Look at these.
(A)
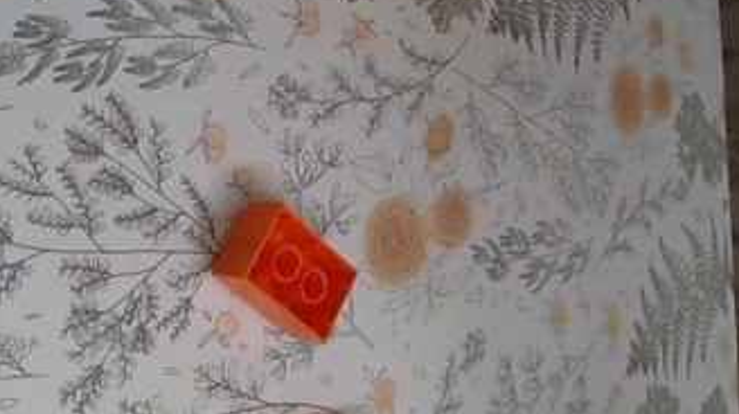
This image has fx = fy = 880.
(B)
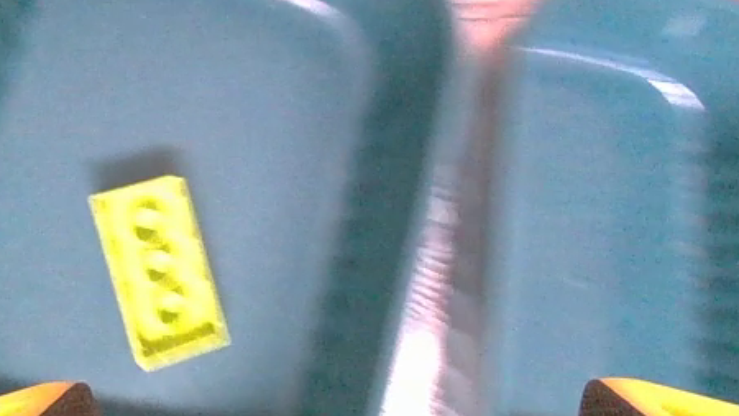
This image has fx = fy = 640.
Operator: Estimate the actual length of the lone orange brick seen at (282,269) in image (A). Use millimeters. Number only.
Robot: 53
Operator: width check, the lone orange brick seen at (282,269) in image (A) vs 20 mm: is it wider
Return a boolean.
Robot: true
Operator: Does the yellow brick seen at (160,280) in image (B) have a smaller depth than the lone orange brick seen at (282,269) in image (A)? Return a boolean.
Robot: true
